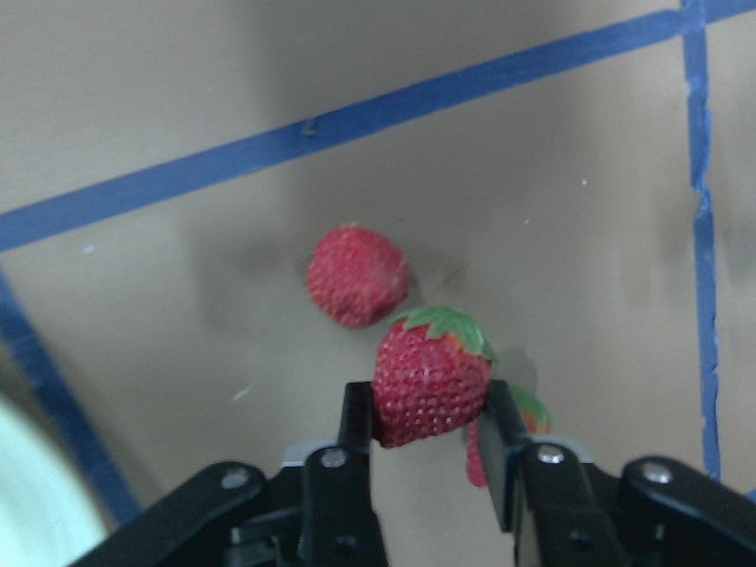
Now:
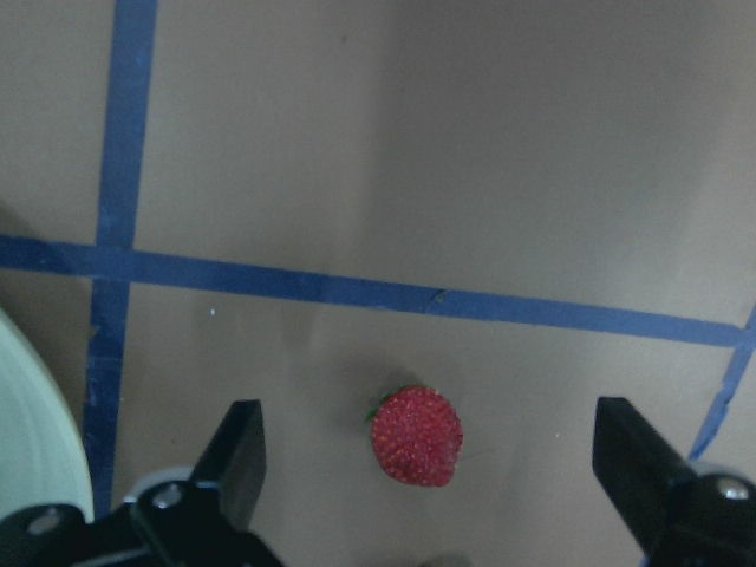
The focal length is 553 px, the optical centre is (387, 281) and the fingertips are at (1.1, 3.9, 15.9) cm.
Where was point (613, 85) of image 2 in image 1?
out of view
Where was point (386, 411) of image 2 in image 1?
[310, 264]
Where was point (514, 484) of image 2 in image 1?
[499, 290]
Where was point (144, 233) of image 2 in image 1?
out of view
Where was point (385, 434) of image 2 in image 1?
[317, 285]
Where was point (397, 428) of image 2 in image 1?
[324, 273]
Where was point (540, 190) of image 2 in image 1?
out of view
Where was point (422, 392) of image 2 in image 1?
[337, 231]
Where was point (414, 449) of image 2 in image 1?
[345, 284]
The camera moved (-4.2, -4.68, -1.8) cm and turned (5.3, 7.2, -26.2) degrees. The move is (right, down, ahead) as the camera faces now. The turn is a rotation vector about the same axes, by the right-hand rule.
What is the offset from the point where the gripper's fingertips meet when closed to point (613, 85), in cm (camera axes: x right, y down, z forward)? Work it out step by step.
In image 1: out of view, so can't triangulate
Depth by eye ≈ 17.6 cm
Right of the camera = (x - centre x) * depth / focal length = (613 - 387) * 17.6 / 553 = 7.2 cm
Down from the camera = (y - centre y) * depth / focal length = (85 - 281) * 17.6 / 553 = -6.2 cm
From the fingertips = (right, down, depth) - fingertips = (7.2, -6.2, 17.6) - (1.1, 3.9, 15.9) = (6.1, -10.1, 1.7) cm
Between the fingers? no
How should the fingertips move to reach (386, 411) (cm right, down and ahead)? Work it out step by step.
In image 1: (310, 264)
Lens distortion: small
Without the rotation = (310, 264) rotated by (-5.3, -7.2, 26.2) degrees = (244, 265)
Parallax in y = 265 - 411 = -146 px
Pixels from centre = 265 - 281 = -16 px
Depth = (focal length * move down - pixels from centre * move ahead) / parallax = (553 * (-4.68) - (-16) * (-1.8)) / (-146) = (-2588.04 - 28.8) / (-146) = -2616.84 / (-146) = 17.9 cm
Right of the camera = (x - centre x) * depth / focal length = (386 - 387) * 17.9 / 553 = 0.0 cm
Down from the camera = (y - centre y) * depth / focal length = (411 - 281) * 17.9 / 553 = 4.2 cm
From the fingertips = (right, down, depth) - fingertips = (0.0, 4.2, 17.9) - (1.1, 3.9, 15.9) = (-1.1, 0.3, 2.0) cm
Between the fingers? no
